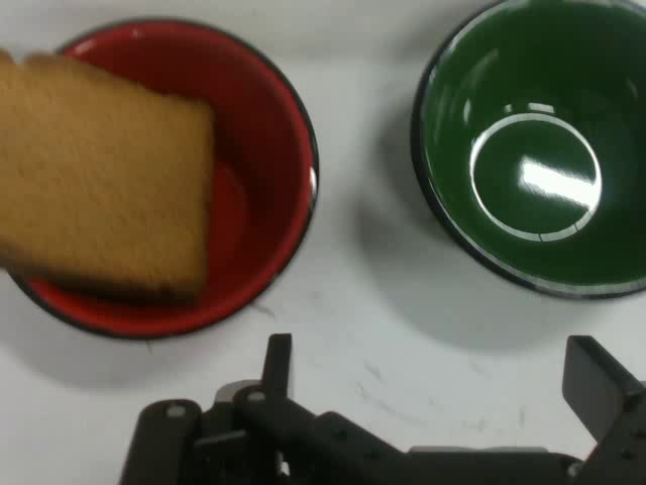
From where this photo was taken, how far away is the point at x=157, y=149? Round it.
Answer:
29 cm
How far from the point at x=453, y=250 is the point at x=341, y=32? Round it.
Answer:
15 cm
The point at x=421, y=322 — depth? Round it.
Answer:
33 cm
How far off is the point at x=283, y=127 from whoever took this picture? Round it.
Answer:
29 cm
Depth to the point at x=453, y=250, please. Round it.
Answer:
34 cm
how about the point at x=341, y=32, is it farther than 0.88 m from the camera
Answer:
No
